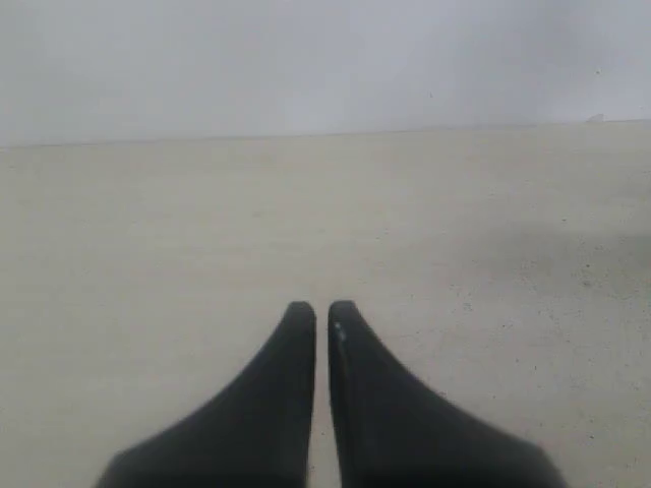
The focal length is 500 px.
Estimate depth: the surface at (391, 257). Give it in cm. Answer in JSON. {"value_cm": 44}
Distance from camera to the surface at (365, 148) minus distance to the surface at (47, 296): what is it? Give it in cm. Answer in JSON. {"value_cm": 23}
What's the depth of the surface at (258, 57) in this frame? Give it in cm. Answer in JSON. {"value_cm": 60}
From this vantage point, how far off is the surface at (34, 21)? Give it in cm. Answer in JSON. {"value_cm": 58}
Could you tell me how far apart the surface at (253, 162) and the surface at (34, 21) really are? Give it in cm. Answer in JSON. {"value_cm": 29}
For this image, determine the depth of the surface at (295, 173). Give it in cm. Answer in JSON. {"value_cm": 58}
The surface at (253, 162) is how far from the camera? Give it in cm. Answer in JSON. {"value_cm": 60}
The surface at (258, 57) from the surface at (365, 148), distance? Give it in cm. Answer in JSON. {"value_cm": 17}
